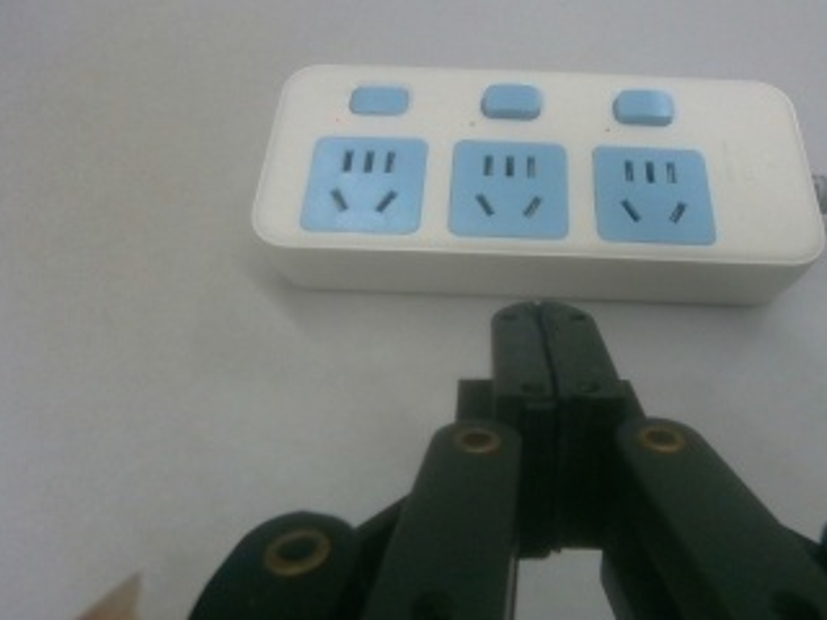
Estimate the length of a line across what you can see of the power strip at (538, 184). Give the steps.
Physical size ≈ 16.3 cm
Opposite edges: (265, 175), (813, 195)
Apparent size = √((813 - 265)² + (195 - 175)²) = 548 px
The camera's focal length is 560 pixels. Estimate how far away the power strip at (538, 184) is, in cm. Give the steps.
Depth = focal length · physical size / apparent size = 560 · 16.3 / 548 = 16.7 cm
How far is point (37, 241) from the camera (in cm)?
18.8
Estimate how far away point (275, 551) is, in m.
0.06
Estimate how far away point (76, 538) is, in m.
0.15
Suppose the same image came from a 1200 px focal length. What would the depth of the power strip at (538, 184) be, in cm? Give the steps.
Depth = focal length · physical size / apparent size = 1200 · 16.3 / 548 = 35.7 cm
